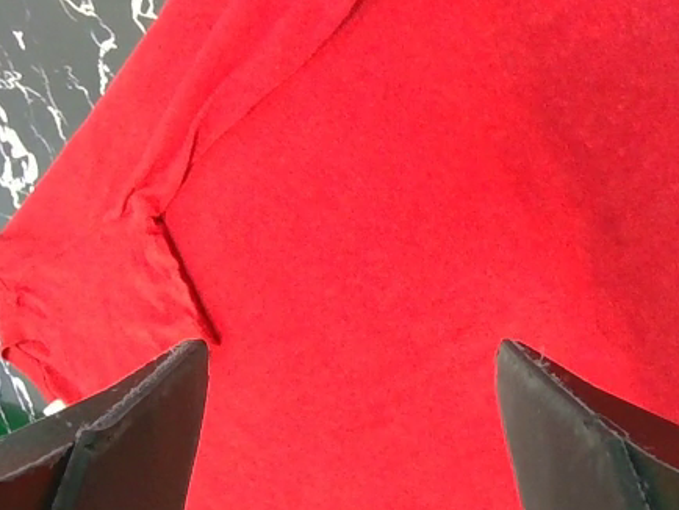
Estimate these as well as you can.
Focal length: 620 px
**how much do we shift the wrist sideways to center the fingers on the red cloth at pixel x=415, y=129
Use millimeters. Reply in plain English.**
The horizontal offset in the image from the tool tip to the red cloth at pixel x=415, y=129 is 31 mm to the right.

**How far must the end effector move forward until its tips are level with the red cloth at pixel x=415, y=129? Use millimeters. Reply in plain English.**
Moving straight along its axis, the tool tip reaches the level of the red cloth at pixel x=415, y=129 after 170 mm.

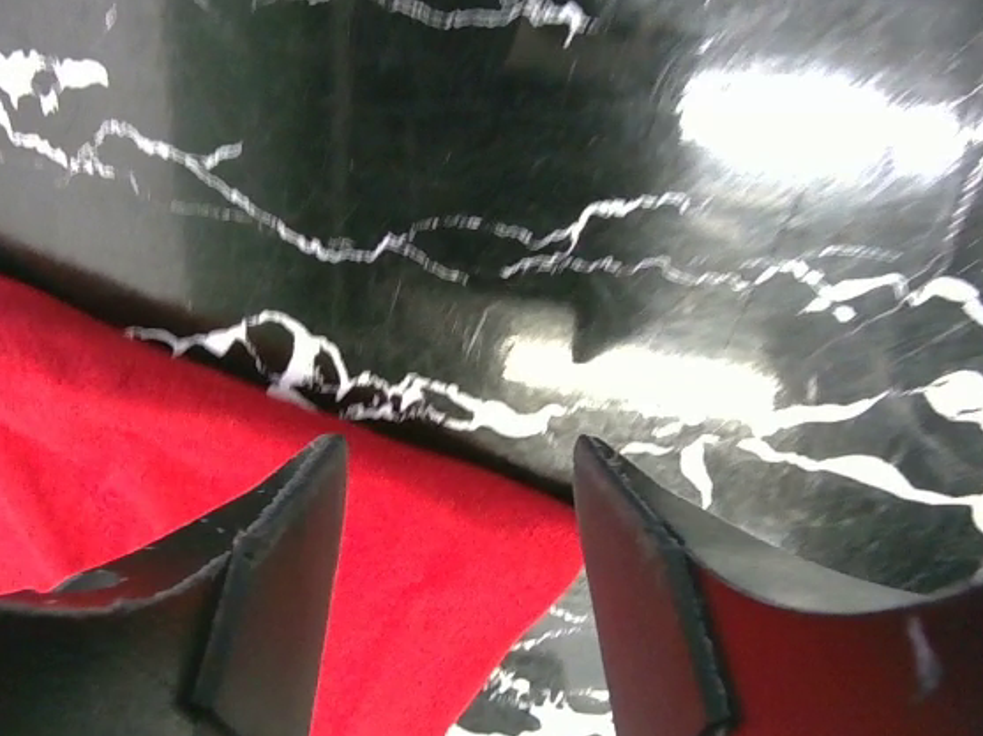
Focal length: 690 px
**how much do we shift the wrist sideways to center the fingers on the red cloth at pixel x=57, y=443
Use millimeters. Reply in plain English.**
The horizontal offset in the image from the tool tip to the red cloth at pixel x=57, y=443 is 106 mm to the left.

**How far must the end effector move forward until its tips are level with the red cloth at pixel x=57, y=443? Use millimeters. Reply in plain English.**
Moving straight along its axis, the tool tip reaches the level of the red cloth at pixel x=57, y=443 after 20 mm.

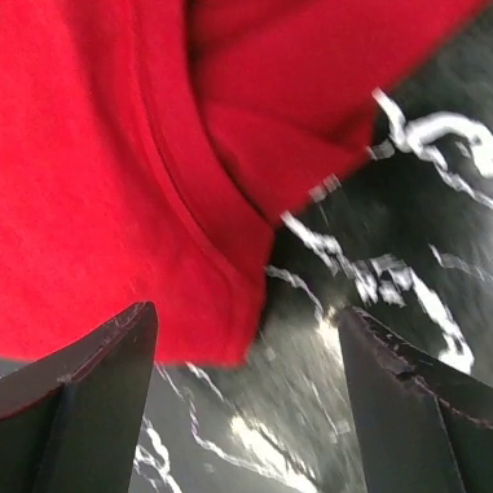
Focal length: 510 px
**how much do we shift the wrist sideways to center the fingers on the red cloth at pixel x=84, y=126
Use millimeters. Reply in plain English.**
The horizontal offset in the image from the tool tip to the red cloth at pixel x=84, y=126 is 55 mm to the left.

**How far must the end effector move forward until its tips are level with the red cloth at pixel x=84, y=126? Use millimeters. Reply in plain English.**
Moving straight along its axis, the tool tip reaches the level of the red cloth at pixel x=84, y=126 after 59 mm.

